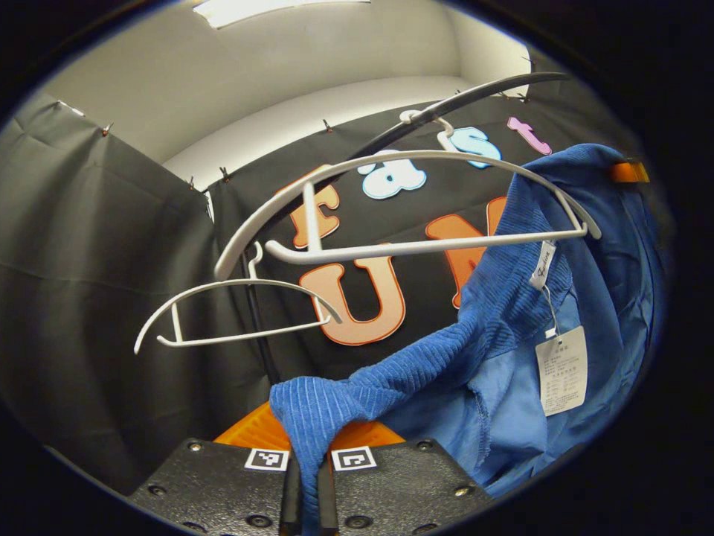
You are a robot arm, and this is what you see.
The surface at x=286, y=410 — depth in centimeters? A rough figure will do.
Approx. 9cm.
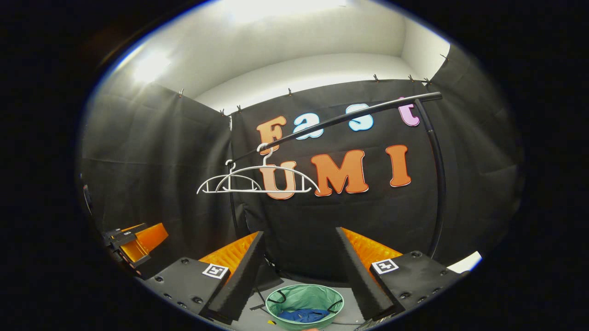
The black rail at x=339, y=117 — depth in centimeters? A rough figure will do.
Approx. 35cm.
